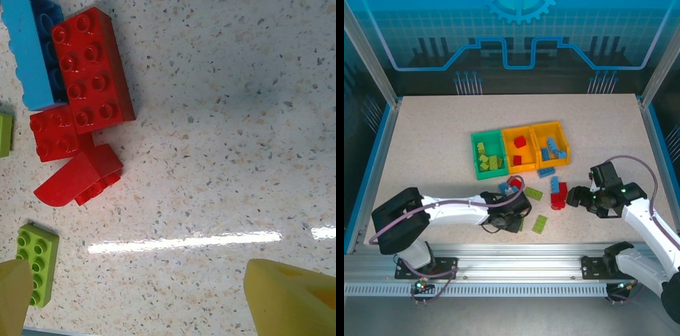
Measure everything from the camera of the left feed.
Please report the distance between the fingertips and the red legos near [92, 66]. A rough figure will do. Answer in a sentence.
The gap is 0.11 metres.
